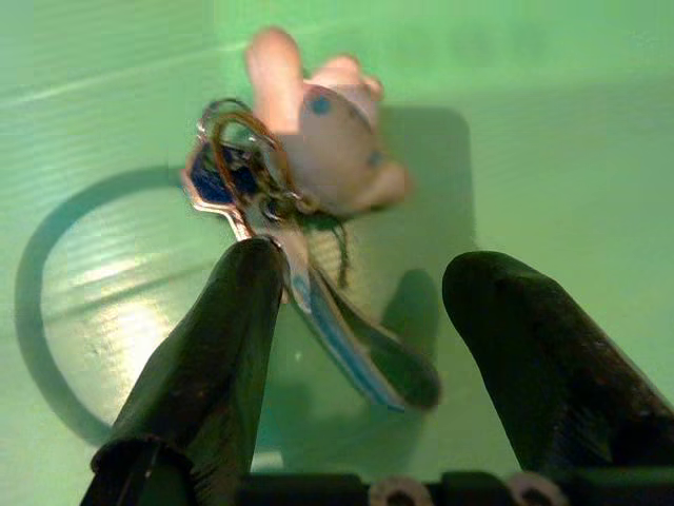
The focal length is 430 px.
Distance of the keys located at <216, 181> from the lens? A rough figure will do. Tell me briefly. 4 inches.
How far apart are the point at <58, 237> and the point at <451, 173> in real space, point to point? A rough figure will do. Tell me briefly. About 4 inches apart.
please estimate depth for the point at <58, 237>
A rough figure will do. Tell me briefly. Around 4 inches.
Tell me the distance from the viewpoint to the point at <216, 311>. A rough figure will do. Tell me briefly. I'd estimate 3 inches.
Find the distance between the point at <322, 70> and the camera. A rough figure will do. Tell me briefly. Around 4 inches.
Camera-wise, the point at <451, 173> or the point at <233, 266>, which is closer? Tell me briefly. Going with the point at <233, 266>.
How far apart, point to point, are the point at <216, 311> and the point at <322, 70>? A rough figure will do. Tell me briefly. Close to 3 inches.
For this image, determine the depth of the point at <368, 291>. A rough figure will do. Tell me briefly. Somewhere near 5 inches.
